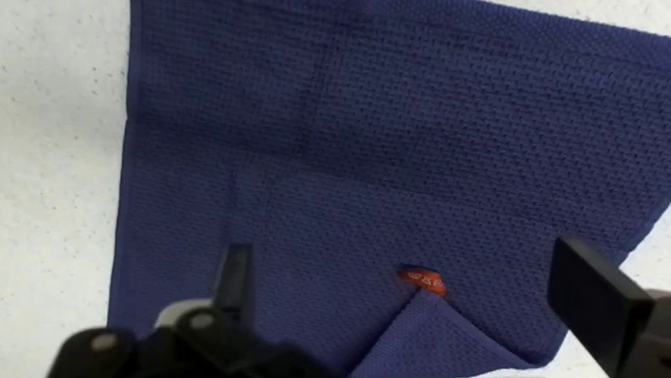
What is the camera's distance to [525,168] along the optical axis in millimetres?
345

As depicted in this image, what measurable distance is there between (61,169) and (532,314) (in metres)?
0.350

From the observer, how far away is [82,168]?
37.7cm

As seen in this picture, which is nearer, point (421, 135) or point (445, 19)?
point (445, 19)

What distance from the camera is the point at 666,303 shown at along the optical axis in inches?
4.63

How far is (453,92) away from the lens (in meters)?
0.323

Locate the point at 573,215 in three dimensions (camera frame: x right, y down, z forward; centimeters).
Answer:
(14.9, 1.7, 35.8)

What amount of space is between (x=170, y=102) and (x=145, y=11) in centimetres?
5.5

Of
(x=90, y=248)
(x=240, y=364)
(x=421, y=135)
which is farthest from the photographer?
(x=90, y=248)

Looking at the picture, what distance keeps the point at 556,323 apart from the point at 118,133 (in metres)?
0.333

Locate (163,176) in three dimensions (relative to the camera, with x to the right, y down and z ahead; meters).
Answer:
(-0.118, -0.008, 0.370)

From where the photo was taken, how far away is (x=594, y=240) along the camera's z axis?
366 millimetres

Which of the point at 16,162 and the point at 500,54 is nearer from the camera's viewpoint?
the point at 500,54

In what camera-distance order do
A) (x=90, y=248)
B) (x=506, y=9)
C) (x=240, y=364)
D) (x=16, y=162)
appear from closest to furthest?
1. (x=240, y=364)
2. (x=506, y=9)
3. (x=16, y=162)
4. (x=90, y=248)

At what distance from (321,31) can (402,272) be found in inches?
6.99

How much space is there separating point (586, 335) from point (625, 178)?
9.05 inches

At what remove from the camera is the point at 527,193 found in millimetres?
354

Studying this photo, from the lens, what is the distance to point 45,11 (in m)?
0.320

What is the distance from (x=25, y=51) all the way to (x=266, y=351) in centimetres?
32.0

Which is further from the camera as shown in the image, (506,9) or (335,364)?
(335,364)

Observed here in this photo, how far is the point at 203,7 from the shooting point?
30.9 centimetres

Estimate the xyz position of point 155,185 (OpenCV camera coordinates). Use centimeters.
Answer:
(-12.4, -0.2, 37.5)

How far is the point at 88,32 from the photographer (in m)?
0.325
